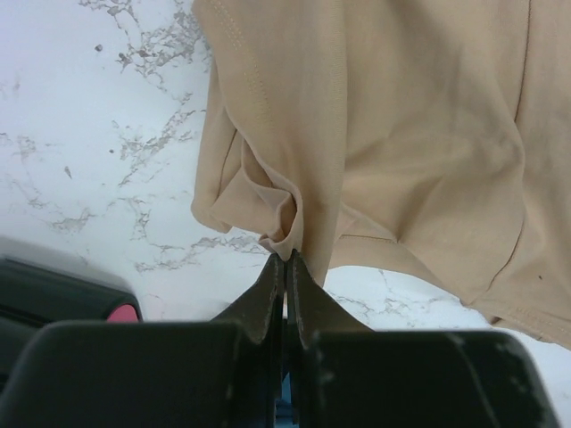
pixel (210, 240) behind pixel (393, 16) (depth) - 13 centimeters
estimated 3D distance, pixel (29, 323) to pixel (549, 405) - 41 centimeters
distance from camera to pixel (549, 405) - 3 centimeters
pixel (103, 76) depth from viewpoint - 25 centimeters
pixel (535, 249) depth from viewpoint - 21 centimeters
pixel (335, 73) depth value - 18 centimeters
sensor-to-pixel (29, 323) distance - 33 centimeters
